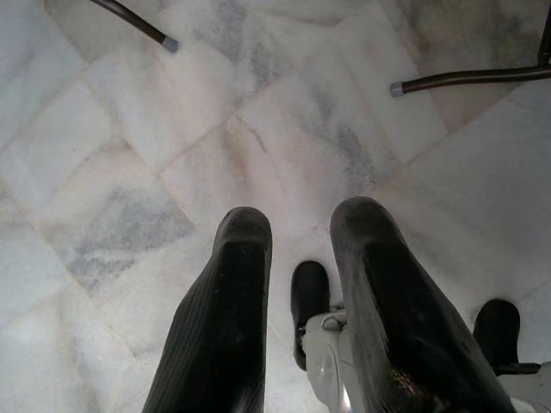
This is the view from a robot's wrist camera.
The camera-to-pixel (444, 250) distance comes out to 0.653 m.
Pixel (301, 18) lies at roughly 0.708 m from the camera.
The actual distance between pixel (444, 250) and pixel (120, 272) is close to 0.620 m.
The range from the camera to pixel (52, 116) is 0.716 m.
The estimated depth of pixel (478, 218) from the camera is 0.654 m.
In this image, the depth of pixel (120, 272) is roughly 0.682 m.
